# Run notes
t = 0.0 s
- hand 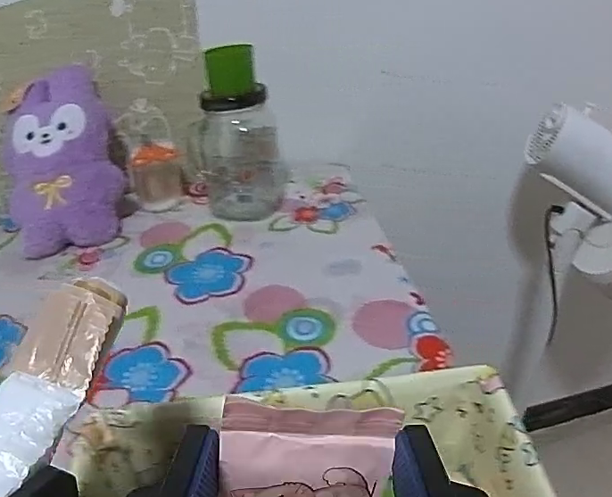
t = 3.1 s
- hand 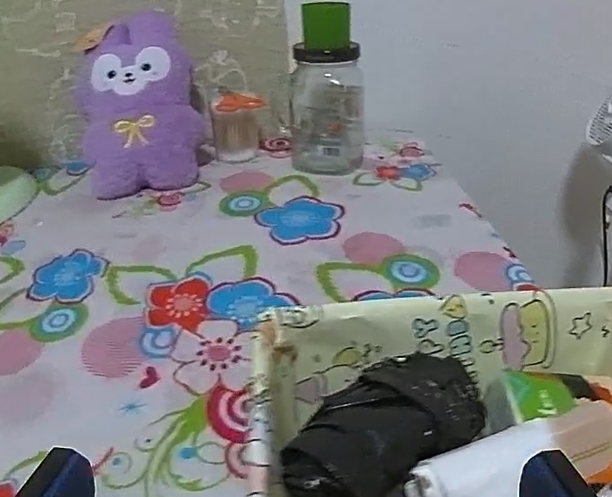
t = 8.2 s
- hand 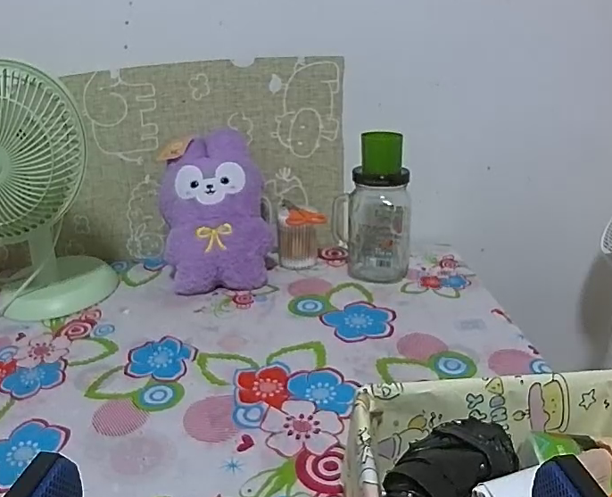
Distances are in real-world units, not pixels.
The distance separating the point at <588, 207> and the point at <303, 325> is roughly 56 cm.
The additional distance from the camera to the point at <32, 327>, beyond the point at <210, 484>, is 23 cm.
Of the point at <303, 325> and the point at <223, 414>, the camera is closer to the point at <223, 414>.
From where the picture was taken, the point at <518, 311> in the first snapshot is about 94 cm away.
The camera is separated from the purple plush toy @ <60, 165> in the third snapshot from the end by 56 cm.
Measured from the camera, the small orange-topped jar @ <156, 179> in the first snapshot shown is 62 cm away.
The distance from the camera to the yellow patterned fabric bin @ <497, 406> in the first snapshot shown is 23 cm.
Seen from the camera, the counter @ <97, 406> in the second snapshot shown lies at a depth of 32 cm.
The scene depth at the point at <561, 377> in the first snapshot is 107 cm.
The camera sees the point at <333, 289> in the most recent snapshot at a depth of 69 cm.
